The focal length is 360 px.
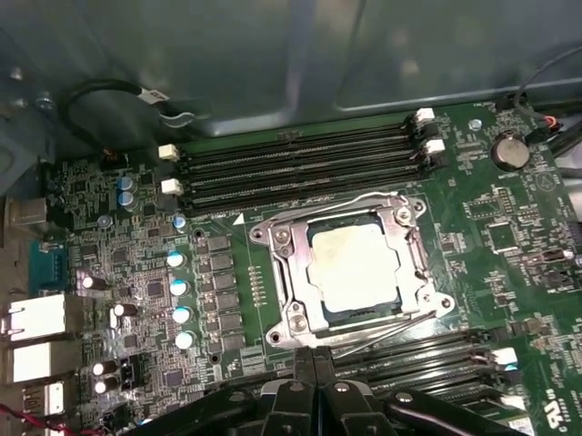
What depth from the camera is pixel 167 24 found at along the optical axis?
0.453 ft

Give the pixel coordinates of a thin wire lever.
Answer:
(369, 343)

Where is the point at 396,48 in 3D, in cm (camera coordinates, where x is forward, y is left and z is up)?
(17.3, -5.2, 8.4)

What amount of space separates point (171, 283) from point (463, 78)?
0.655ft

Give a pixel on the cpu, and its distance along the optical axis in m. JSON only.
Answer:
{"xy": [355, 267], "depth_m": 0.191}

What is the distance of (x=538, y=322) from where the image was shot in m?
0.194

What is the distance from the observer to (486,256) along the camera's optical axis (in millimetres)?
205

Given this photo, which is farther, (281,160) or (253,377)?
(281,160)

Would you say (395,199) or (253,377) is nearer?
(253,377)

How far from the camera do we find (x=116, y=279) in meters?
0.190

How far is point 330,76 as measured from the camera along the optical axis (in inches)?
7.29

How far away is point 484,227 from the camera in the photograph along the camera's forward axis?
0.687ft

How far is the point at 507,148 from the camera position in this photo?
21.7 cm

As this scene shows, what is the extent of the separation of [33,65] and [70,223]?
85mm

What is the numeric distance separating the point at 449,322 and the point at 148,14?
0.200m

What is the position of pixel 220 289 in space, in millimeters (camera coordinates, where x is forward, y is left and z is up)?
(186, 35, -35)

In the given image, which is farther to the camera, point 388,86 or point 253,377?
point 388,86

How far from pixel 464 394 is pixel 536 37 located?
0.186 m

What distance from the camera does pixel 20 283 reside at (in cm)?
16.9
